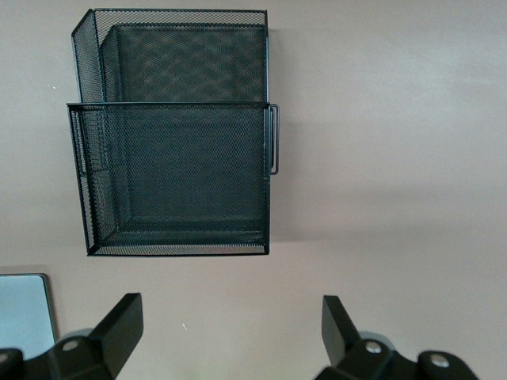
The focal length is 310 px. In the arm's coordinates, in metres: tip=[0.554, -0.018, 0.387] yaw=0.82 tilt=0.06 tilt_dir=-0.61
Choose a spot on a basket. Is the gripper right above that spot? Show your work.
Basket: pixel (184, 184)
Where the gripper would land: (245, 187)
Error right in the image ≈ -0.106 m
Error up in the image ≈ 0.006 m
Image right, in the arm's axes = (cos(yaw), sin(yaw)) = (cos(0.82), sin(0.82)) = (0.682, 0.731)
Image up, in the arm's axes = (-sin(yaw), cos(yaw)) = (-0.731, 0.682)
Move = error right * image right + error up * image up = -0.106 * (0.682, 0.731) + 0.006 * (-0.731, 0.682) = (-0.077, -0.073) m
Goal = tip + move = (0.554, -0.018) + (-0.077, -0.073) = (0.477, -0.091) m
Distance to move = sqrt((-0.077)^2 + (-0.073)^2) = 0.106 m
Lined up (within 0.02 m)? 0.106 >= 0.02, so no
